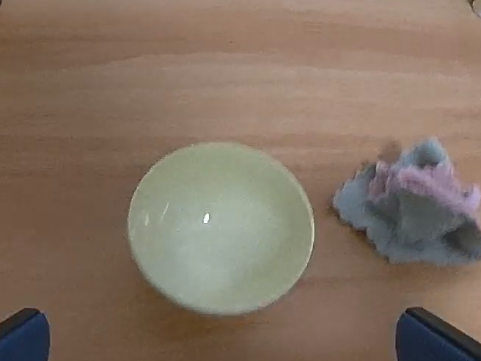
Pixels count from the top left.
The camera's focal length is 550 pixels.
> Is the strip of image to the left of the cloth near 413,208 narrower than the strip to its right?
a: yes b: no
b
> Imagine arms parked at each side of the frame. Which arm, right or left, would need to stretch less to reach the cloth near 413,208?
a: right b: left
a
